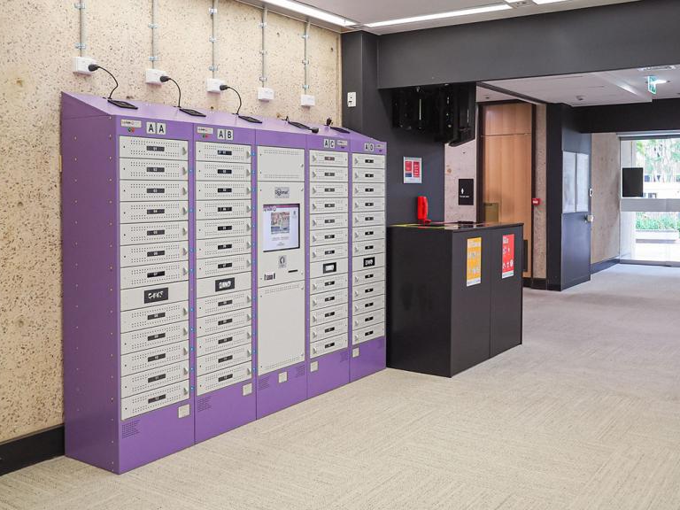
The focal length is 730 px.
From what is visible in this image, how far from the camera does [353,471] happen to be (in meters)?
3.64

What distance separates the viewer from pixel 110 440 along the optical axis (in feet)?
11.8

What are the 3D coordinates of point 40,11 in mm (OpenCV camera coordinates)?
(-1505, -1220, 3645)

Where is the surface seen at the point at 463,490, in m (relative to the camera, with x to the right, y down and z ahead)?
(0.58, 1.11, 3.42)

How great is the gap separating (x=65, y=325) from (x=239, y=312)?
37.9 inches

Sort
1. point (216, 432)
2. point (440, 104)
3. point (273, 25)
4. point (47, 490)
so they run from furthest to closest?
1. point (440, 104)
2. point (273, 25)
3. point (216, 432)
4. point (47, 490)

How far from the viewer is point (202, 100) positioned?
15.2ft

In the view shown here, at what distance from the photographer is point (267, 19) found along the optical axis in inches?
201

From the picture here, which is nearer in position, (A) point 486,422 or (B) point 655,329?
(A) point 486,422

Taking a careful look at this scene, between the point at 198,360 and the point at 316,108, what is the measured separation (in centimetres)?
248

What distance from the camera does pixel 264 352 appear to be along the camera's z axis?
14.6 ft

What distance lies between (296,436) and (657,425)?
7.10 ft

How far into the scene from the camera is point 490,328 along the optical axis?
19.7ft

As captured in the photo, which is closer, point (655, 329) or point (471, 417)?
point (471, 417)

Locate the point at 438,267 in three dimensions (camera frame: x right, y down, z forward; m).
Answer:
(0.74, 0.10, 5.45)

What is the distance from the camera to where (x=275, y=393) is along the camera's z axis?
457 cm

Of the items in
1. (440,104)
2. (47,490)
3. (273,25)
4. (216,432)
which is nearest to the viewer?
(47,490)

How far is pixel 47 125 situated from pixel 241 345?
1.61m

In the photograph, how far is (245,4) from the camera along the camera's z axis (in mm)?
4910

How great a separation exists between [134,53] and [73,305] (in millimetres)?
1486

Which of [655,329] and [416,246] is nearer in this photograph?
[416,246]

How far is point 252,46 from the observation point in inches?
197

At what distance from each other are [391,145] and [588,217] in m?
5.73
